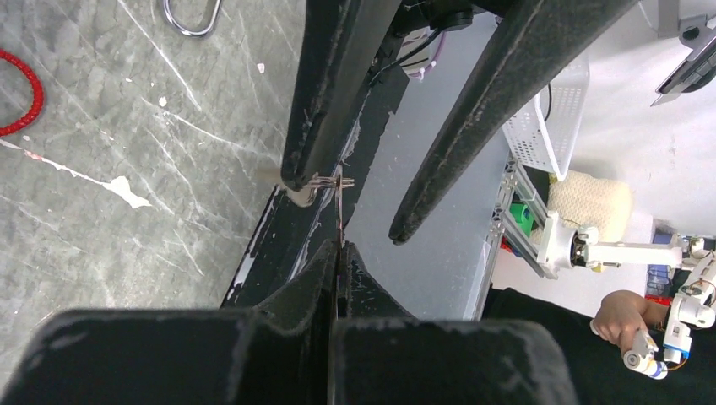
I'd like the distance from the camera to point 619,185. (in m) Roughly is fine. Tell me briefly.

In camera coordinates, point 619,185 has a depth of 1.46 m.

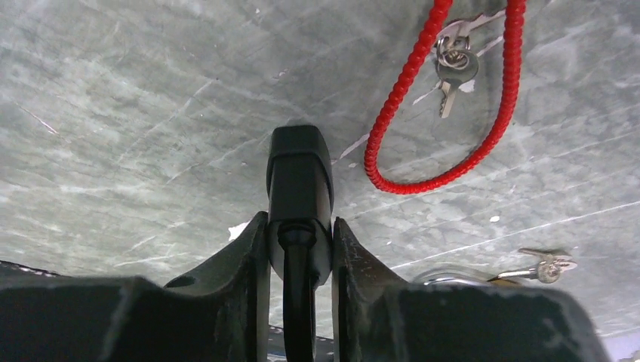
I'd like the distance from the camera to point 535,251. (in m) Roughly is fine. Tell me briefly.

In camera coordinates, point 535,251 has a depth of 0.25 m.

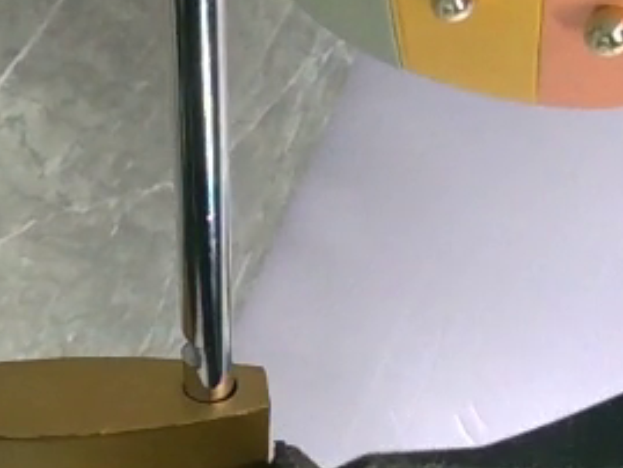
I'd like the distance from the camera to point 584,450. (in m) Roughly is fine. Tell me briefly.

In camera coordinates, point 584,450 has a depth of 0.23 m.

